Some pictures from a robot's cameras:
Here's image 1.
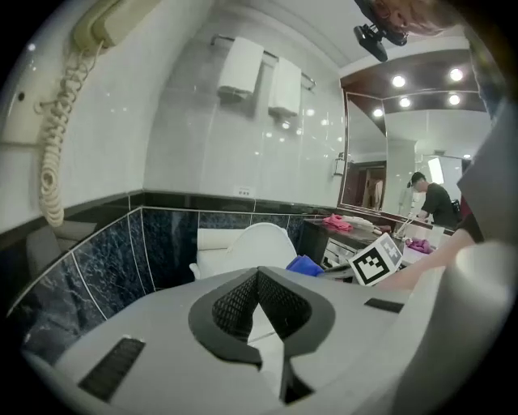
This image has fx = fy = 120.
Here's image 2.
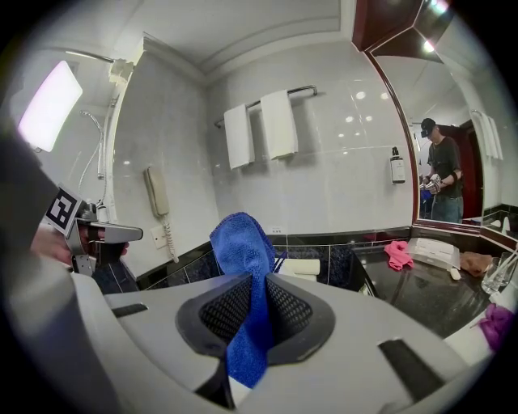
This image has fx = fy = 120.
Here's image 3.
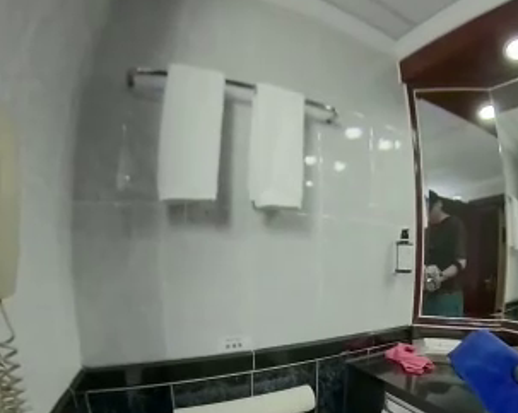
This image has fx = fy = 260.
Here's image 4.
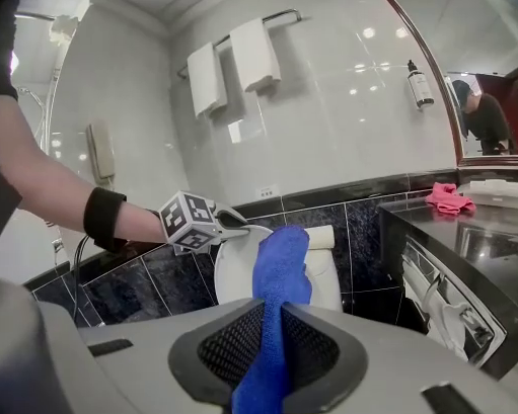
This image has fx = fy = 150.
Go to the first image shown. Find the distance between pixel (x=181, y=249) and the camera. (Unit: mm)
The range from the camera to pixel (x=181, y=249) is 452 millimetres.

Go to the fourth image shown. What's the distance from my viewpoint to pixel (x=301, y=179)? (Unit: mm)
From the lens, pixel (x=301, y=179) is about 540 millimetres away.

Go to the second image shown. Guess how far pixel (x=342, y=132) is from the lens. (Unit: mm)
The z-distance from the camera to pixel (x=342, y=132) is 463 millimetres.

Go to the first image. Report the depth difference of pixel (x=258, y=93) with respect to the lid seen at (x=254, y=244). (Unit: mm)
The range offset of pixel (x=258, y=93) beyond the lid seen at (x=254, y=244) is 78 millimetres.

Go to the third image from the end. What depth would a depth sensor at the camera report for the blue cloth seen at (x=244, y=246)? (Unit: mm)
From where the picture was taken, the blue cloth seen at (x=244, y=246) is about 110 millimetres away.

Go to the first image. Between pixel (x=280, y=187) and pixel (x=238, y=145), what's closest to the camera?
When pixel (x=280, y=187) and pixel (x=238, y=145) are compared by distance to the camera, the closer is pixel (x=238, y=145).

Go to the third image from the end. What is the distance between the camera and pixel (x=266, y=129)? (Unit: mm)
The camera is separated from pixel (x=266, y=129) by 523 millimetres.

